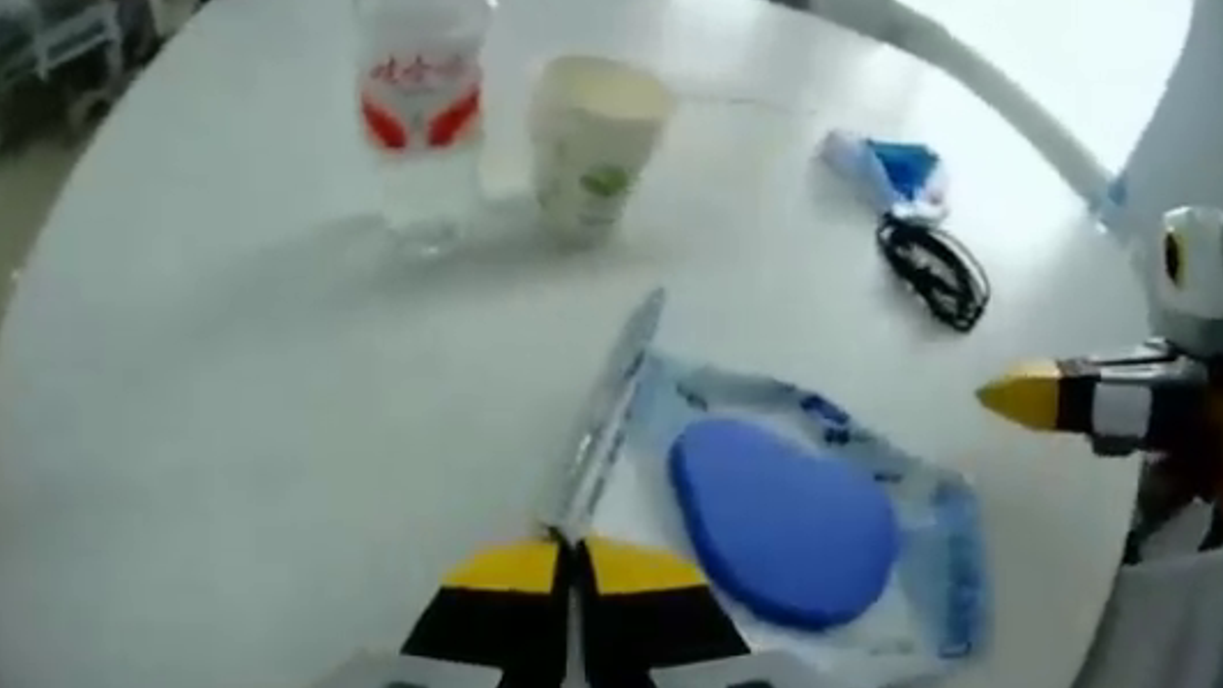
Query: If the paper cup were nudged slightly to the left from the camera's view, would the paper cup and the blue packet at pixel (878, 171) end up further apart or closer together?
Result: further apart
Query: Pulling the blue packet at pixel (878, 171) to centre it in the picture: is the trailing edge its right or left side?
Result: right
